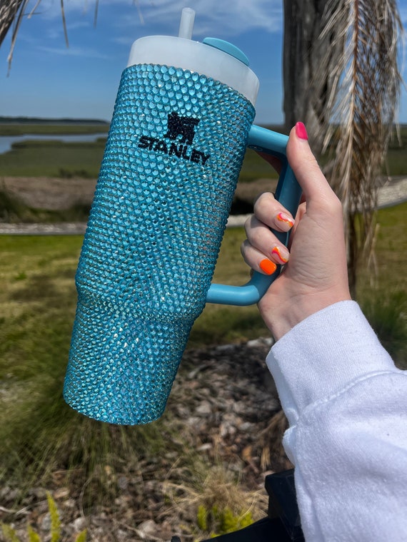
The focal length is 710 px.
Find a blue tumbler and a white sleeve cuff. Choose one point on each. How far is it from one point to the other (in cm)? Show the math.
Blue tumbler: at (163, 220), depth ≈ 46.8 cm
White sleeve cuff: at (325, 356), depth ≈ 47.3 cm
Offset in the image plane ≈ 14.0 cm
Depth offset = 47.3 - 46.8 = 0.5 cm
Straight-line distance = sqrt(offset in the image plane^2 + depth offset^2) = sqrt(14.0^2 + 0.5^2) = 14.0 cm
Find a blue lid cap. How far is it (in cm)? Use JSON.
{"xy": [227, 48], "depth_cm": 46.0}
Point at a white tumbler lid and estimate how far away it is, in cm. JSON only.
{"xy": [197, 58], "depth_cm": 45.8}
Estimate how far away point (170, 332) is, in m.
0.499
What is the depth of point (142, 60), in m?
0.469
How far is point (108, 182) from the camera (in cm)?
47.9
